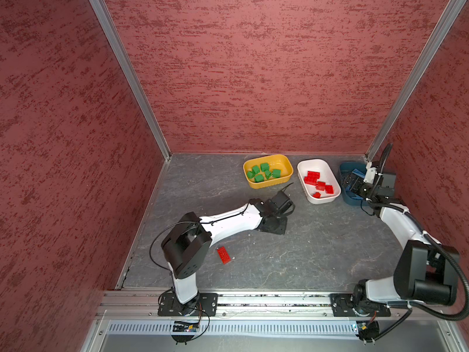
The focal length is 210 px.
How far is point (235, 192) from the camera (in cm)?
108.2
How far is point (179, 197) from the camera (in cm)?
106.0
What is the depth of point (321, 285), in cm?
80.6
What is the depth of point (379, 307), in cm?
69.0
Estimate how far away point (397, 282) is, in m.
0.48
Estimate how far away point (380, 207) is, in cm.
63.8
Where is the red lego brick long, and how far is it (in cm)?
(225, 257), 85.3 cm
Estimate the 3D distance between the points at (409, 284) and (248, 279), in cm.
54.8
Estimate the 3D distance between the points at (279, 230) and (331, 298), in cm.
30.9
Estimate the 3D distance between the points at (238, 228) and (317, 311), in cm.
46.7
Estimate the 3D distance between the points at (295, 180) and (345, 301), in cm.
56.7
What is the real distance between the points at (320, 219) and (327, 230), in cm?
6.0
